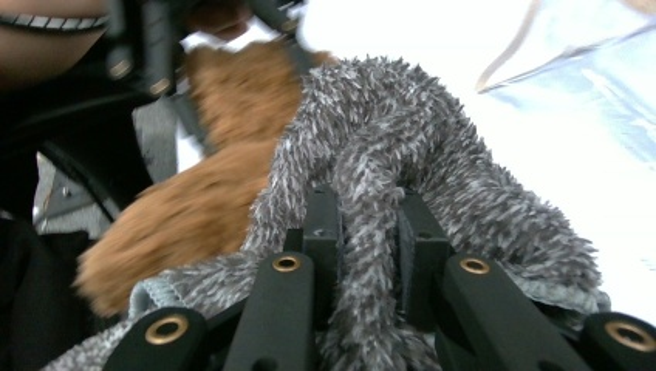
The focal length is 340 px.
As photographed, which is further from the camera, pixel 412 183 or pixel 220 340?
pixel 412 183

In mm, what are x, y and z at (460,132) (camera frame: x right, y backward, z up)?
(52, -133, 21)

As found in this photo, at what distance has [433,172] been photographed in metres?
0.12

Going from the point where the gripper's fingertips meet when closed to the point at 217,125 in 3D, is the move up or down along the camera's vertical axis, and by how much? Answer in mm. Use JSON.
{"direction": "up", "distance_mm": 39}

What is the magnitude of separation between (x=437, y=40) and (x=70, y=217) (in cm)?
140.0

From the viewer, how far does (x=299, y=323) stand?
0.06 m

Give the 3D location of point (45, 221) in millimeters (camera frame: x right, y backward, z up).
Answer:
(-1035, -1224, -133)

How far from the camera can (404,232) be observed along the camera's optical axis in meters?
0.08

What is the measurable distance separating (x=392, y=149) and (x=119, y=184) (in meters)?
0.47

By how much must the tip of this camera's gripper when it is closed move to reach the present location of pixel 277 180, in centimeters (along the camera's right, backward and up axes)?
(-2.7, -1.3, 0.9)

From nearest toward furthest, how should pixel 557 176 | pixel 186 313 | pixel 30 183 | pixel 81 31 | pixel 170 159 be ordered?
pixel 186 313 < pixel 557 176 < pixel 81 31 < pixel 30 183 < pixel 170 159

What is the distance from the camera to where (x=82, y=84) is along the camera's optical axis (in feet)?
1.23

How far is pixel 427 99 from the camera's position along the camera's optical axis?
13.9 cm

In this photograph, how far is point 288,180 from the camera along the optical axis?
123mm

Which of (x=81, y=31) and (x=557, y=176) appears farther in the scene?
(x=81, y=31)

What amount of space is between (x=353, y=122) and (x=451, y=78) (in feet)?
0.81

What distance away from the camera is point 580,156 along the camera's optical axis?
10.45 inches

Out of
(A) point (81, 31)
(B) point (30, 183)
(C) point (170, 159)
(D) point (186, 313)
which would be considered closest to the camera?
(D) point (186, 313)

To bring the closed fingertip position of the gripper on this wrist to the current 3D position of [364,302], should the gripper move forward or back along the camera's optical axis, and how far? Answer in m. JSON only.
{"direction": "back", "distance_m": 0.037}

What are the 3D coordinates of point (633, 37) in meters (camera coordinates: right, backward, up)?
(0.303, -0.332, 0.147)

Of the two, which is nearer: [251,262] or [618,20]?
[251,262]

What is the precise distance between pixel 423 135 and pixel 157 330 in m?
0.10

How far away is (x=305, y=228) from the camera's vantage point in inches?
3.13

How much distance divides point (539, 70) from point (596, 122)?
0.255 ft

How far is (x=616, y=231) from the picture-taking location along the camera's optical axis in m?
0.23

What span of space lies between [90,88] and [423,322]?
16.96 inches

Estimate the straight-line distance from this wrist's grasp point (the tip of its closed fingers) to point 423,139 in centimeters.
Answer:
3.4
